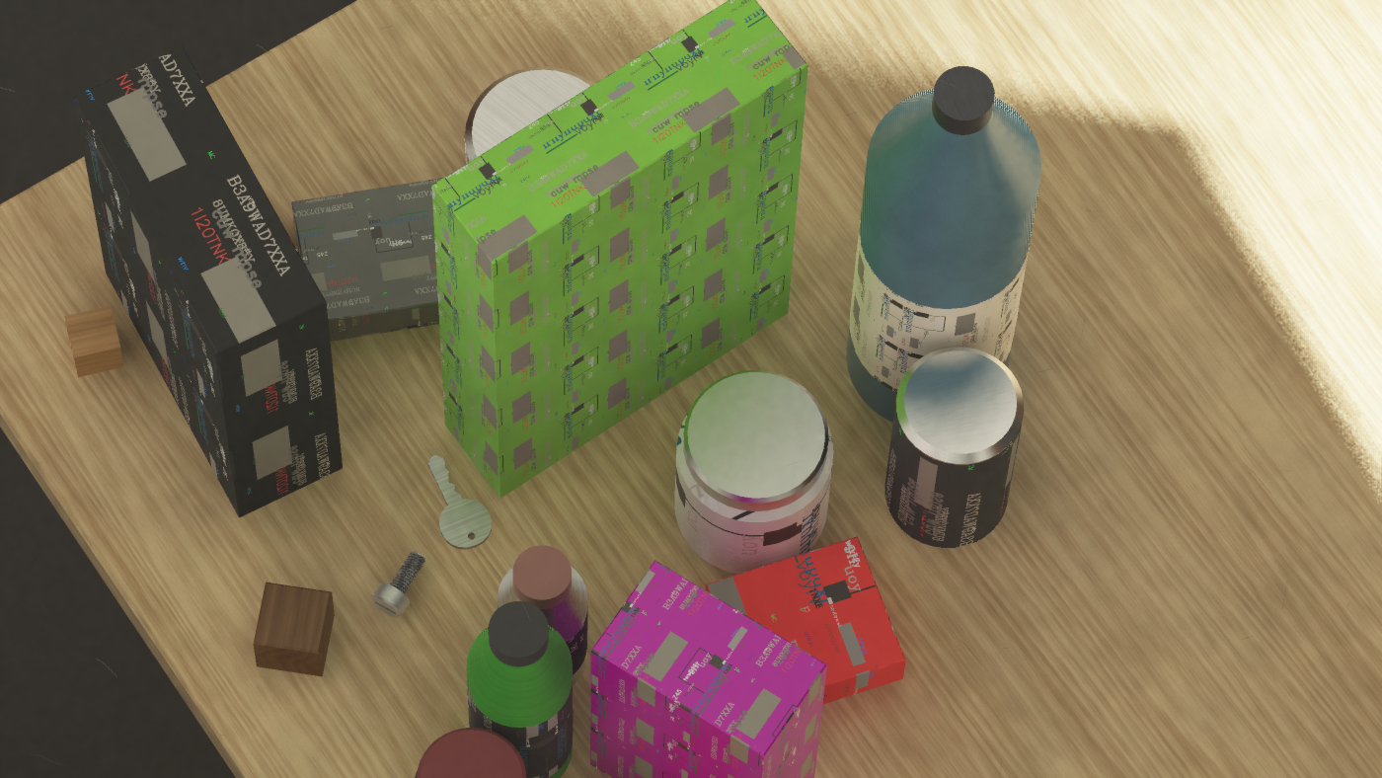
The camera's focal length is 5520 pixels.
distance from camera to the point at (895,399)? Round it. That's 294 centimetres.
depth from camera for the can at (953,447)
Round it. The camera is 283 centimetres from the can at (953,447).
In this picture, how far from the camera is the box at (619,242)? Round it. 275 centimetres or so.
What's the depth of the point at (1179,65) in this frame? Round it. Depth: 306 centimetres.
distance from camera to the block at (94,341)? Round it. I'd say 295 centimetres.
